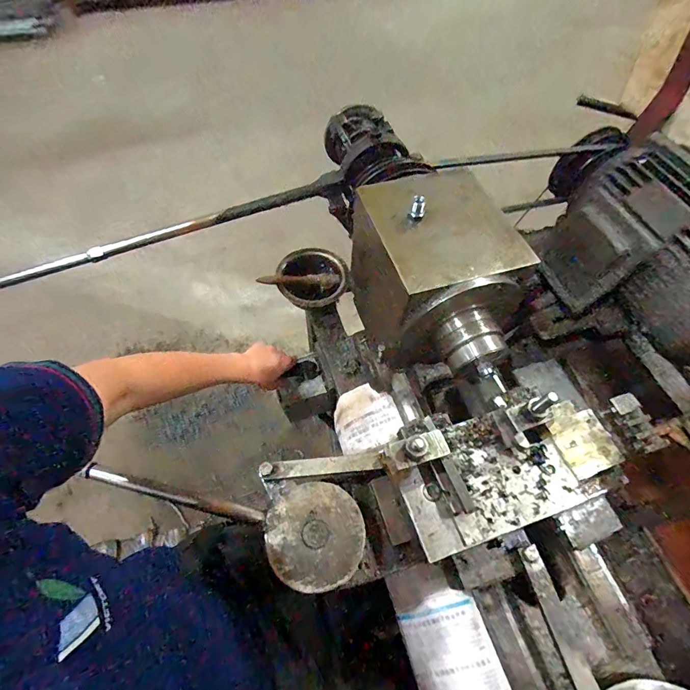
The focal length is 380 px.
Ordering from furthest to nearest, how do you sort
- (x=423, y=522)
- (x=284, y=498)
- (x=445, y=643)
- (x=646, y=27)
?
1. (x=646, y=27)
2. (x=445, y=643)
3. (x=284, y=498)
4. (x=423, y=522)

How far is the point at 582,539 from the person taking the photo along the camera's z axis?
16.34 inches

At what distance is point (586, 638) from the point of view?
397 millimetres

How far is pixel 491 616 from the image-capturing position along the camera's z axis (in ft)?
1.287

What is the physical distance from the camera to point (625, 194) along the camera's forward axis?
506mm

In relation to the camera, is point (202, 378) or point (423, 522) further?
point (202, 378)

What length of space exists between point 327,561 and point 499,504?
17.8 centimetres

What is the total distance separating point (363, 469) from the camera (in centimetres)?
41.0

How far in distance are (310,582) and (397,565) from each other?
0.092 m

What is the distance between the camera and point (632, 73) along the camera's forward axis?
66.7 centimetres

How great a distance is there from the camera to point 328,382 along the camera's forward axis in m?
0.695

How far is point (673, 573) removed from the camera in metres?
0.507

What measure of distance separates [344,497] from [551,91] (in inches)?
31.17

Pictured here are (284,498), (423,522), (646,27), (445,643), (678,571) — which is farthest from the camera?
(646,27)

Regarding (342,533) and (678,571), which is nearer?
(342,533)

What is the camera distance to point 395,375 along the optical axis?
0.525m

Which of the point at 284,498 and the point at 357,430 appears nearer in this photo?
the point at 284,498

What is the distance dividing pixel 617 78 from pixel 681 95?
12.1 centimetres

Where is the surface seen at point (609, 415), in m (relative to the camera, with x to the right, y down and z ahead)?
(0.318, 0.085, 0.457)

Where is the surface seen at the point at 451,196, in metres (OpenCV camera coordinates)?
(0.129, -0.180, 0.460)

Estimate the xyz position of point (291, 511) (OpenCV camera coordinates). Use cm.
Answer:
(-5.6, 17.4, 39.6)

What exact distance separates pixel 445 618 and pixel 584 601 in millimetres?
157

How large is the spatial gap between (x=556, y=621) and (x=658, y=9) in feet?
2.871
